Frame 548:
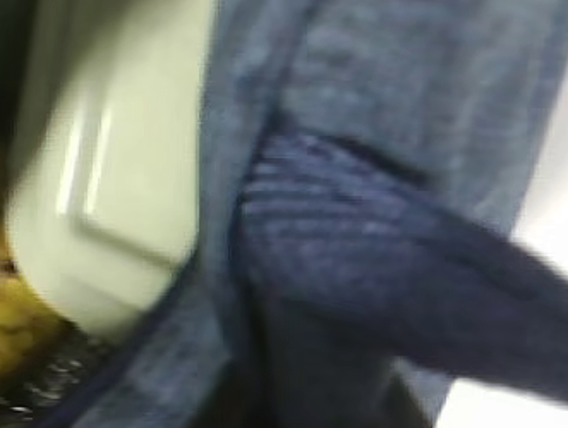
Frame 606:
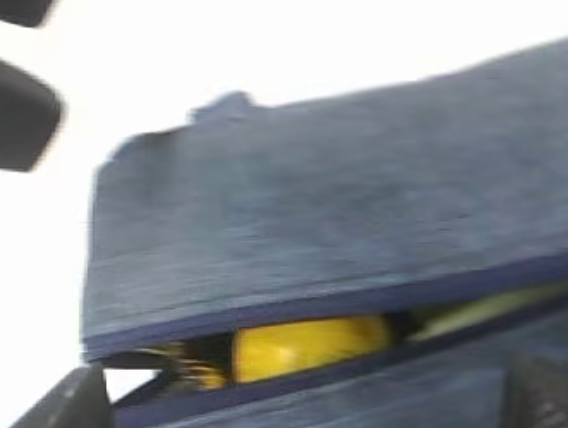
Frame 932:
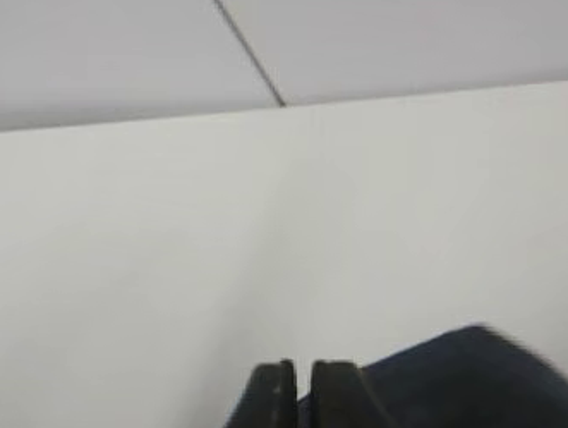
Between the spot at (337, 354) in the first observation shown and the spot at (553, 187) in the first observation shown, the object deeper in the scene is the spot at (553, 187) in the first observation shown.
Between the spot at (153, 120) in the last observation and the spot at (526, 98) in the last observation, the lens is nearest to the spot at (526, 98) in the last observation.
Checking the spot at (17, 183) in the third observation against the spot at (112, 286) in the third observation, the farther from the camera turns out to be the spot at (17, 183) in the third observation.
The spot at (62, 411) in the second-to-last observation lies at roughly four inches from the camera.
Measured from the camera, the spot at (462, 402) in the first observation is ten inches away.
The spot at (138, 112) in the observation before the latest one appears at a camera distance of eighteen inches.
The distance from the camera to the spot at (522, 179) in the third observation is seventeen inches.
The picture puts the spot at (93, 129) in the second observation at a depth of nineteen inches.
